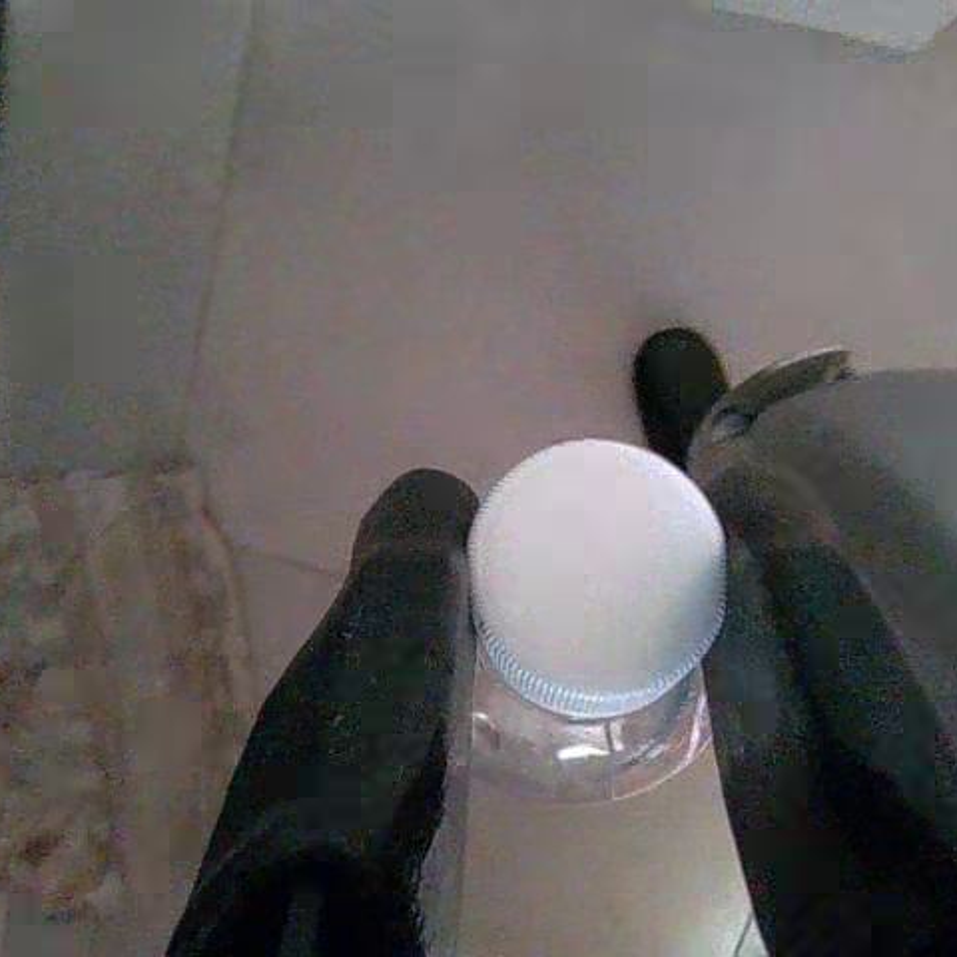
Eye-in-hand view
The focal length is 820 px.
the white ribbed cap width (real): 1.0 inches
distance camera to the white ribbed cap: 3.2 inches
